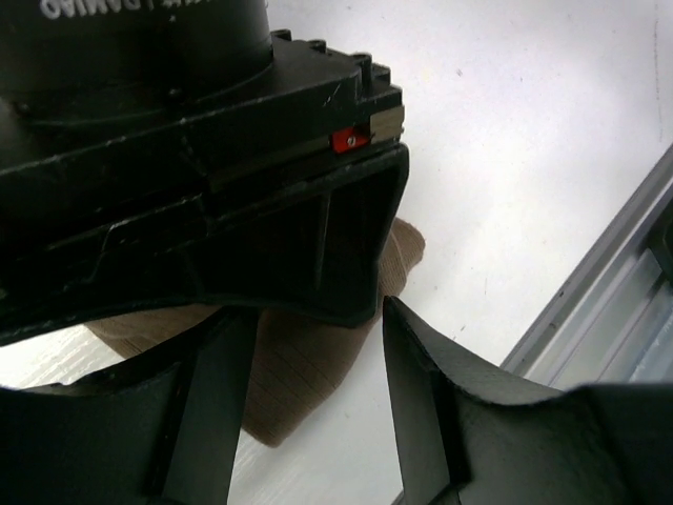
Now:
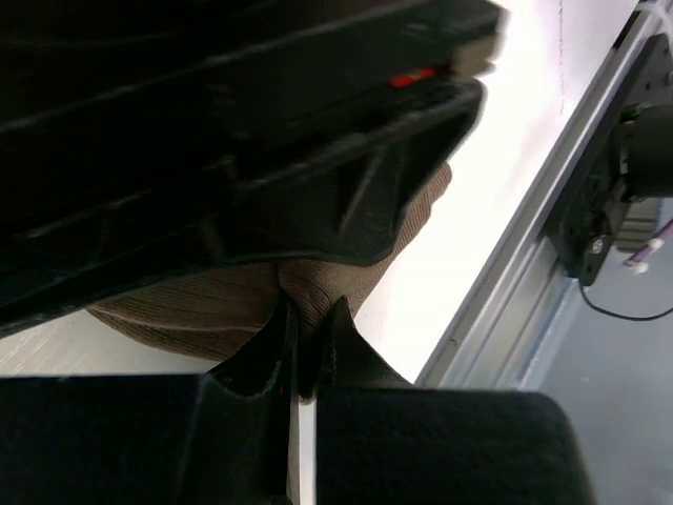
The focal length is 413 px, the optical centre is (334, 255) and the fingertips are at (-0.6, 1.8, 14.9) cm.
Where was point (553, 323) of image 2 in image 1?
[661, 335]
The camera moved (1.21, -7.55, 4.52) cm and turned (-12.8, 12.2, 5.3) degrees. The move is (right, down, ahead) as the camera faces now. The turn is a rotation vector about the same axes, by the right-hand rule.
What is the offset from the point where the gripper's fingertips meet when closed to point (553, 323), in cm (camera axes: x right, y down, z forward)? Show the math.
Same point in image 1: (661, 335)
Lens distortion: small
Without the rotation = (661, 335) rotated by (12.8, -12.2, -5.3) degrees = (536, 215)
Disparity in y = 215 - 323 = -108 px
Pixels from centre = 215 - 255 = -40 px
Depth = (focal length * move down - pixels from centre * move ahead) / disparity = (413 * (-7.55) - (-40) * 4.52) / (-108) = (-3118.15 - (-180.8)) / (-108) = -2937.35 / (-108) = 27.2 cm
Right of the camera ≈ 14.6 cm
Down from the camera ≈ 4.5 cm
From the fingertips = (right, down, depth) - fingertips = (14.6, 4.5, 27.2) - (-0.6, 1.8, 14.9) = (15.2, 2.7, 12.3) cm
Is that point where the fingertips would close? no
